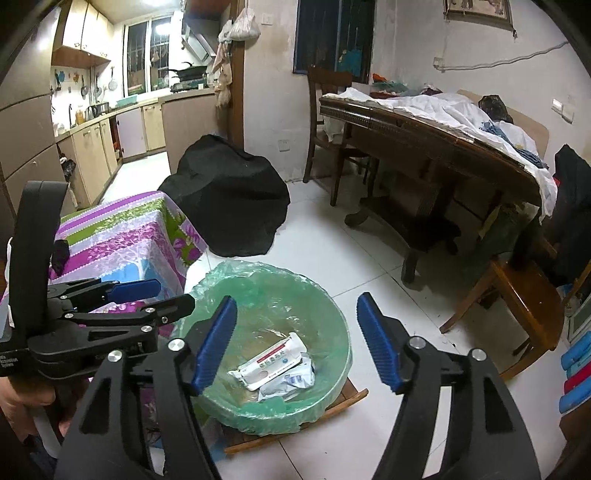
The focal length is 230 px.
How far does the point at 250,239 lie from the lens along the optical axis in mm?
1158

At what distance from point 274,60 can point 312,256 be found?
1.302 meters

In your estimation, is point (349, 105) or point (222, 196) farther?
point (222, 196)

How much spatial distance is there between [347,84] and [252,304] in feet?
5.727

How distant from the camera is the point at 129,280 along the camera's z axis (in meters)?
0.304

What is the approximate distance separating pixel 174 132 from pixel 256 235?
1080mm

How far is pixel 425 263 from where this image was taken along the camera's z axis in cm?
111.1

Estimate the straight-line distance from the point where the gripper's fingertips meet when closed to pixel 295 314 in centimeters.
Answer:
26.1

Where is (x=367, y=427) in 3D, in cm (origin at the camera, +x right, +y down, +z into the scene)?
(22.1, 58.4, 51.7)

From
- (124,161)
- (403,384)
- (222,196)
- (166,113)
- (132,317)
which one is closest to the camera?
(403,384)

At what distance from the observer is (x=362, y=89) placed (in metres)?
1.542

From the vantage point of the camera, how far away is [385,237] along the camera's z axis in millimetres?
1276

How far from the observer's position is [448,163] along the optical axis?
41.1cm

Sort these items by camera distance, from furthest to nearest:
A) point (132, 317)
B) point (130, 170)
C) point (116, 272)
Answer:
point (130, 170)
point (116, 272)
point (132, 317)

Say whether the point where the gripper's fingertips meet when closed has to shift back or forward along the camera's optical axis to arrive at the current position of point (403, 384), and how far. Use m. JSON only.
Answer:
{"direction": "back", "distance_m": 0.068}

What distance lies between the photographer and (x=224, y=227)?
3.681 ft

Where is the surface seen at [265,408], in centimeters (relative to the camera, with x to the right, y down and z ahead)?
(-3.7, 19.2, 21.2)

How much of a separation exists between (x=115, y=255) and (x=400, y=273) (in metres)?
1.144

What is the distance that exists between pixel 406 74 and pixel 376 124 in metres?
1.529

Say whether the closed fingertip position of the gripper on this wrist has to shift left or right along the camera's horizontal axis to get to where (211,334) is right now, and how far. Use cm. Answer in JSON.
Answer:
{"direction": "left", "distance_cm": 3.8}

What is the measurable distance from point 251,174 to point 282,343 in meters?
1.058

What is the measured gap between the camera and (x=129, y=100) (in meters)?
1.958

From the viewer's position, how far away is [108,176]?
1751 millimetres

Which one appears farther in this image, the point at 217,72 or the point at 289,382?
the point at 217,72

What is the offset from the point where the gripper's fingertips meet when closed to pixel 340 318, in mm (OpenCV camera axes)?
(60, 70, 181)

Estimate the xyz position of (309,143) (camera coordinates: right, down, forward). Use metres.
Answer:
(0.092, -0.792, 1.669)

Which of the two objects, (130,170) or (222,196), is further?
(130,170)
